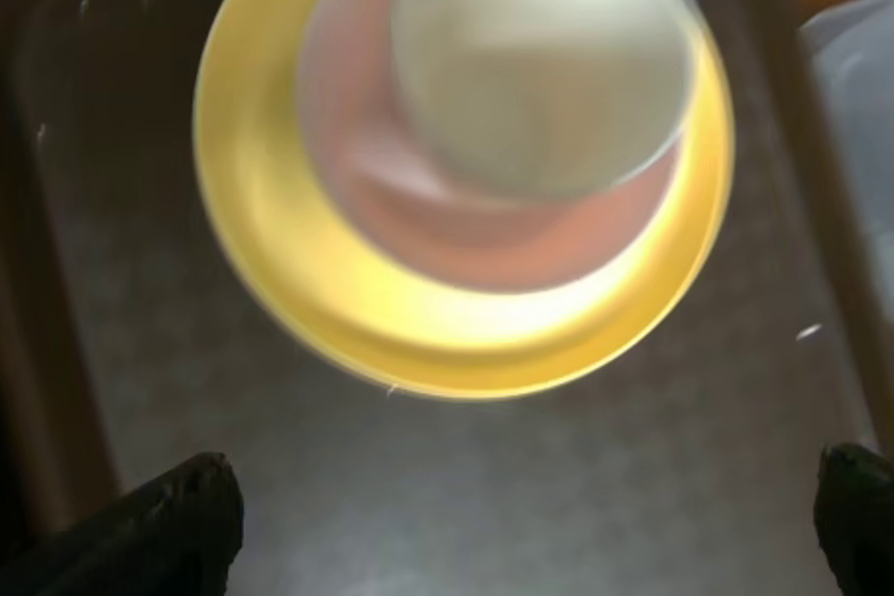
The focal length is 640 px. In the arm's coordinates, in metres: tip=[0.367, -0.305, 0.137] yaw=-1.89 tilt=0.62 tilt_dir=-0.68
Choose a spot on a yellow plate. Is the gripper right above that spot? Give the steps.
Yellow plate: pixel (441, 341)
Where the gripper would land: (425, 396)
Offset right in the picture ≈ 0.005 m
Offset up in the picture ≈ 0.020 m
Picture right, in the arm's axes = (cos(yaw), sin(yaw)) = (cos(-1.89), sin(-1.89)) = (-0.314, -0.949)
Picture up, in the arm's axes = (-sin(yaw), cos(yaw)) = (0.949, -0.314)
Move = offset right × picture right + offset up × picture up = 0.005 × (-0.314, -0.949) + 0.020 × (0.949, -0.314) = (0.017, -0.011) m
New position = tip + move = (0.367, -0.305) + (0.017, -0.011) = (0.384, -0.316) m
Length of the move = √(0.017² + (-0.011)²) = 0.02025 m
Lined up (within 0.02 m)? 0.02025 ≥ 0.02, so no
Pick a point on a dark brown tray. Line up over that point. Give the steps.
Dark brown tray: pixel (610, 492)
Where the gripper would land: (425, 396)
Offset right in the picture ≈ 0.069 m
Offset up in the picture ≈ -0.036 m
Picture right, in the arm's axes = (cos(yaw), sin(yaw)) = (cos(-1.89), sin(-1.89)) = (-0.314, -0.949)
Picture up, in the arm's axes = (-sin(yaw), cos(yaw)) = (0.949, -0.314)
Move = offset right × picture right + offset up × picture up = 0.069 × (-0.314, -0.949) + (-0.036) × (0.949, -0.314) = (-0.056, -0.054) m
New position = tip + move = (0.367, -0.305) + (-0.056, -0.054) = (0.311, -0.359) m
Length of the move = √((-0.056)² + (-0.054)²) = 0.078 m
Lined up already (within 0.02 m)? 0.078 ≥ 0.02, so no
